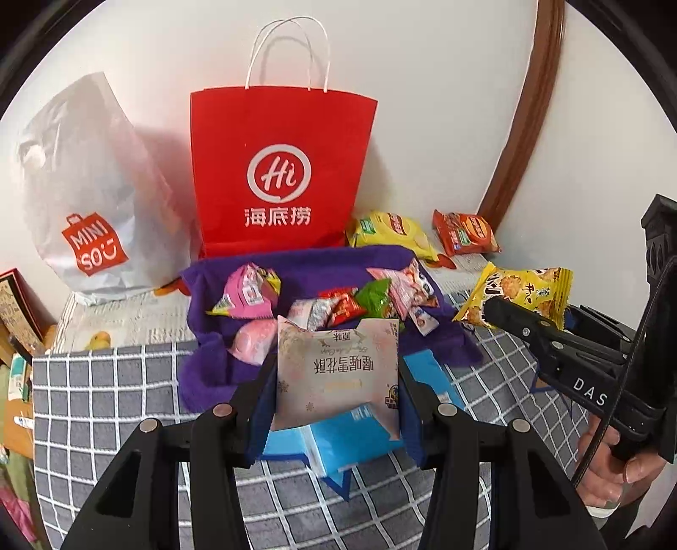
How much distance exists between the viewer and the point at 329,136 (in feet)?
0.930

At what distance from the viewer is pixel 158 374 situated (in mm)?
239

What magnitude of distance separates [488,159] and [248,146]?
582 millimetres

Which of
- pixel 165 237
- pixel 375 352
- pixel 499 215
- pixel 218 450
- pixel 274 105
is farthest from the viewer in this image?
pixel 499 215

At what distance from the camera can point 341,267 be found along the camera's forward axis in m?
0.417

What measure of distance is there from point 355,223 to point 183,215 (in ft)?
0.967

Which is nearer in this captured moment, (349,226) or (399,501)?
(399,501)

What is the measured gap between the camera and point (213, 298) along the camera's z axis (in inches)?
12.66

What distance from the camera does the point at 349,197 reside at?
35.9 cm

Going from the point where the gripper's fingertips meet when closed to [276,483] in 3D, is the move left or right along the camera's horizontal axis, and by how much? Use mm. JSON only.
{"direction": "left", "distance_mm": 54}

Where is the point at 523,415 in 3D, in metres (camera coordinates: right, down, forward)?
(0.272, 0.175, 0.269)

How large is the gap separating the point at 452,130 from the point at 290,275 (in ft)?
1.496

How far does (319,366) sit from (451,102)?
0.560 meters

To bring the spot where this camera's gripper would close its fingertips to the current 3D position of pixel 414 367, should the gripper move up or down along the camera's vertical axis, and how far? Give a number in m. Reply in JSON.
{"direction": "down", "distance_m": 0.041}

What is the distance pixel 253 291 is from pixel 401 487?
262 mm

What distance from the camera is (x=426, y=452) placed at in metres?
0.064

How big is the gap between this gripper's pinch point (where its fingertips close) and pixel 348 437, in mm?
105

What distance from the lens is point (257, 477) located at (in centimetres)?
19.5

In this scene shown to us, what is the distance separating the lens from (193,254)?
1.191ft

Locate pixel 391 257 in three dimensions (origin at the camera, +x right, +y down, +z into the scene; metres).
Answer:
(0.098, -0.061, 0.433)

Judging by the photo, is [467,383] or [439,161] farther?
[439,161]

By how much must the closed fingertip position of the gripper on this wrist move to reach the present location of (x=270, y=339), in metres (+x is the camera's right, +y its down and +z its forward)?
(-0.071, 0.017, 0.154)

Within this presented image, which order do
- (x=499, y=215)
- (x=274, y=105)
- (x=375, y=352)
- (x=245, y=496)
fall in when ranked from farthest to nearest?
(x=499, y=215), (x=274, y=105), (x=245, y=496), (x=375, y=352)

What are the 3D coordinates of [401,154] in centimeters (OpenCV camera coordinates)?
(13.5, -27.8, 45.3)

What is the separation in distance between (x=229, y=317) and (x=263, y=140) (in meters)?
0.226

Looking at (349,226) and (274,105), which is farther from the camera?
(349,226)

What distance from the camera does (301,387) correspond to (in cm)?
9.8
